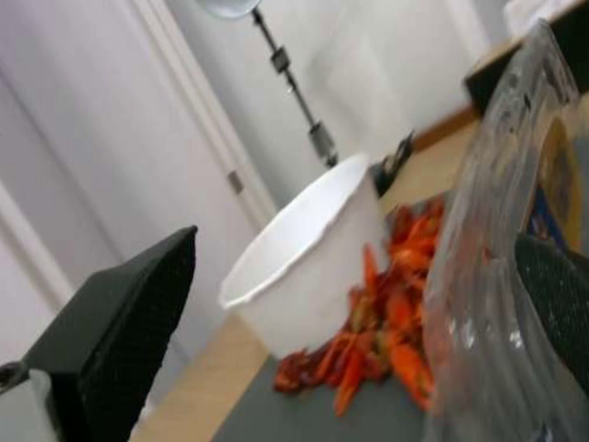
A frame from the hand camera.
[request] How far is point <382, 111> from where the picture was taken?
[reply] ~833 millimetres
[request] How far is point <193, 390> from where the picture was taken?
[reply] ~643 millimetres
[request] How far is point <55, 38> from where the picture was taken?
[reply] ~954 millimetres
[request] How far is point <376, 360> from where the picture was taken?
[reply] ~312 millimetres
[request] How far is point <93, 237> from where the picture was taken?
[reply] ~1008 millimetres
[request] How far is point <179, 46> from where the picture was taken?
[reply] ~922 millimetres
